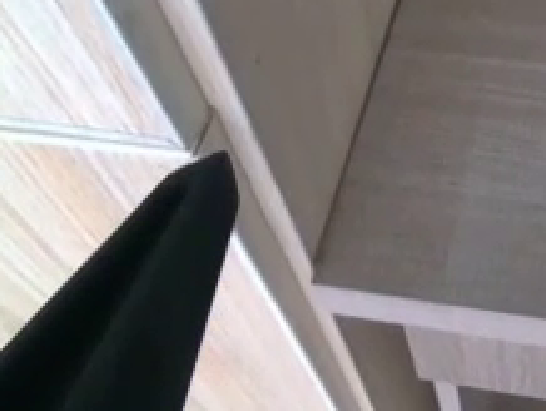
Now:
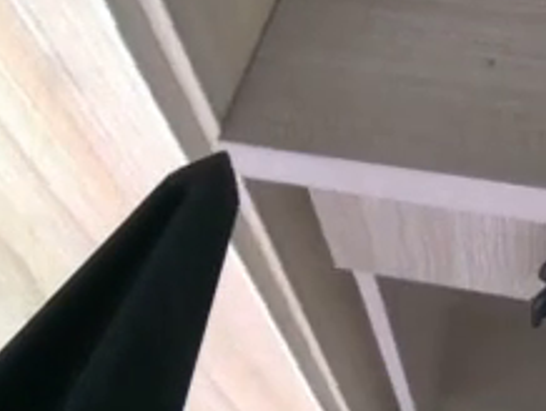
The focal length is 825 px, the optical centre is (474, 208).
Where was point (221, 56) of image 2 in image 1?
[313, 188]
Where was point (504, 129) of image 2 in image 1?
out of view
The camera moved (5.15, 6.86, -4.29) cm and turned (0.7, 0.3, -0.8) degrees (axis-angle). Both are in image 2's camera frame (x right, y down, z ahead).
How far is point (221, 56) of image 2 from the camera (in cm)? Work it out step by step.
Same point in image 1: (313, 188)
Lens distortion: small
Without the rotation = (313, 188) rotated by (-0.7, -0.3, 0.8) degrees = (309, 196)
Parallax in y = 196 - 56 = 140 px
Pixels from centre = 196 - 208 = -12 px
Depth = (focal length * move down - pixels from centre * move ahead) / parallax = (825 * 6.86 - (-12) * (-4.29)) / 140 = (5659.5 - 51.48) / 140 = 5608.02 / 140 = 40.1 cm
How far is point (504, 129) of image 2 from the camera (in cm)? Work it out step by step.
Same point in image 1: out of view, so can't triangulate
Estimated depth ~ 40.0 cm
